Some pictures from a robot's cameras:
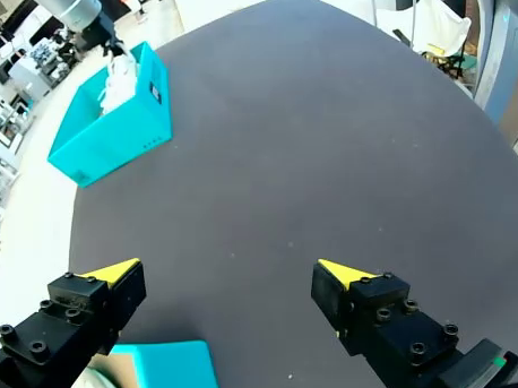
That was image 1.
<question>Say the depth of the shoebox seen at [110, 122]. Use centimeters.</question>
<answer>39.8 cm</answer>
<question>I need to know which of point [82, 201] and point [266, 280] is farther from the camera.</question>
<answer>point [82, 201]</answer>
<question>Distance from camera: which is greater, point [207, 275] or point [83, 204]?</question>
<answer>point [83, 204]</answer>
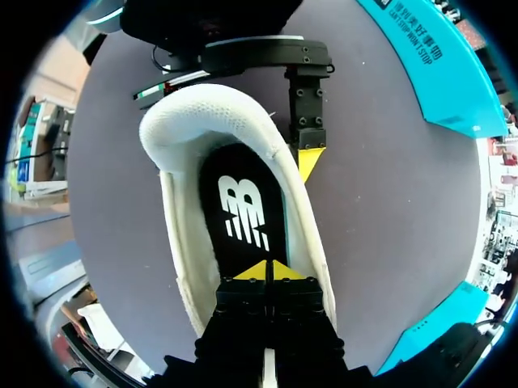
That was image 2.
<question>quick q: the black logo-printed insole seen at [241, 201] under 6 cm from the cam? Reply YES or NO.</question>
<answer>NO</answer>
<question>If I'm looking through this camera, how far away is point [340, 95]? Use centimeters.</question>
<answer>15.2 cm</answer>
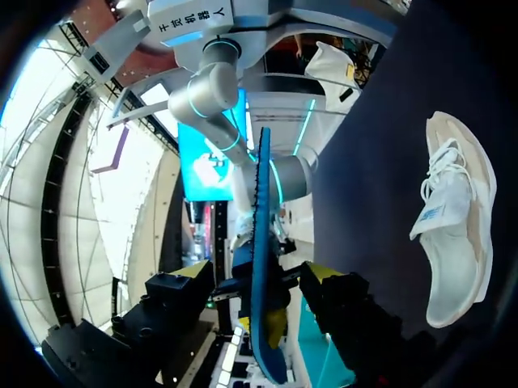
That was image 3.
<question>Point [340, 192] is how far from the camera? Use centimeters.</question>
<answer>60.5 cm</answer>
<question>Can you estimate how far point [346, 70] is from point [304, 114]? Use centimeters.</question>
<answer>255.6 cm</answer>
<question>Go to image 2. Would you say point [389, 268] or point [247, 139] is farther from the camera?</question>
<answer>point [389, 268]</answer>
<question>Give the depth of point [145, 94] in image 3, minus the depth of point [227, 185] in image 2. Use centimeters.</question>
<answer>194.1 cm</answer>
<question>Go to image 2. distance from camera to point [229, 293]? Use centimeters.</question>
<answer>7.1 cm</answer>
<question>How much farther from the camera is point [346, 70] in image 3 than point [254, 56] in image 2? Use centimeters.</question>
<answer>91.2 cm</answer>
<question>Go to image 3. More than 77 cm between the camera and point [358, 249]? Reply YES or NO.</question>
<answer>NO</answer>
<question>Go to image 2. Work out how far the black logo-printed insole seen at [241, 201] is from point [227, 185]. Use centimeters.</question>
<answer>1.5 cm</answer>
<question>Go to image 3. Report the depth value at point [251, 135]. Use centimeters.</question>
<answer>423.4 cm</answer>
